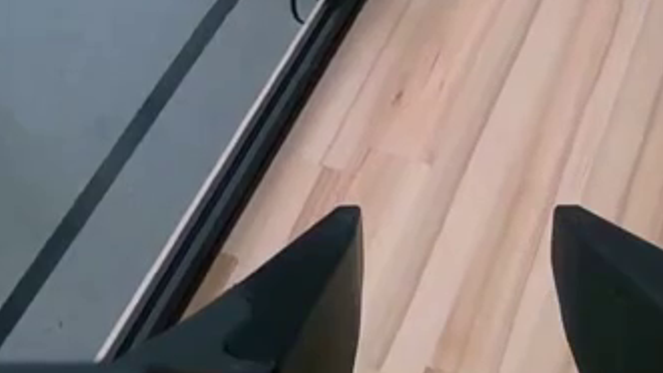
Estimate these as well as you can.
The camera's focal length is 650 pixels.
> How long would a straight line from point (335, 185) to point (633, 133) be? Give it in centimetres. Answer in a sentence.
The distance separating point (335, 185) and point (633, 133) is roughly 18.8 centimeters.
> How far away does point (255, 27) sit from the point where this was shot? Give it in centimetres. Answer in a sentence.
The distance between the lens and point (255, 27) is 181.4 centimeters.
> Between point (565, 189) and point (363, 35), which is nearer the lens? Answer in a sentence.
Of point (565, 189) and point (363, 35), the one nearer the lens is point (565, 189).
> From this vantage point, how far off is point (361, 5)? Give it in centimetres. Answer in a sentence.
The depth at point (361, 5) is 49.2 centimeters.
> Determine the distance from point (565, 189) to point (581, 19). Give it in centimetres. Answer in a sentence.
The distance of point (565, 189) from point (581, 19) is about 13.0 centimeters.
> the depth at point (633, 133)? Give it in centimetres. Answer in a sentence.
Looking through the camera, point (633, 133) is about 36.7 centimeters away.
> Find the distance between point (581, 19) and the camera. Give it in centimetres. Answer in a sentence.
From the look of it, point (581, 19) is 41.7 centimeters from the camera.
